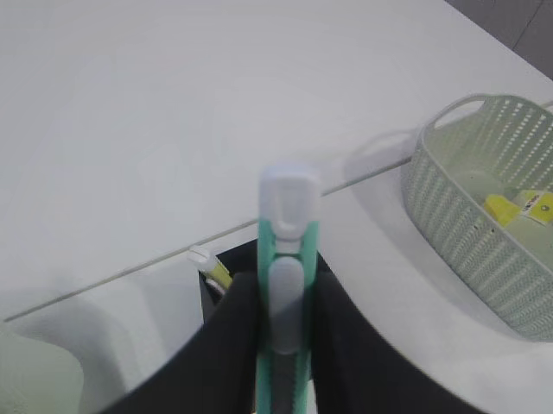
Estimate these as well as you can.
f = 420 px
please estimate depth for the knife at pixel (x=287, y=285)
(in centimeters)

10.7 cm

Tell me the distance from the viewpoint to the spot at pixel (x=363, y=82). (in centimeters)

56.4 cm

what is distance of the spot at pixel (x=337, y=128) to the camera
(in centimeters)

50.4 cm

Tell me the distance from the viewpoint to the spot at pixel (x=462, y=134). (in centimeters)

43.6 cm

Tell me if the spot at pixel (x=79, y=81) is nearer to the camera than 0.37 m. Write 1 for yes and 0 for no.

0

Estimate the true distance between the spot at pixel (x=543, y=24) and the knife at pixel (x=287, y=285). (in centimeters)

180.0 cm

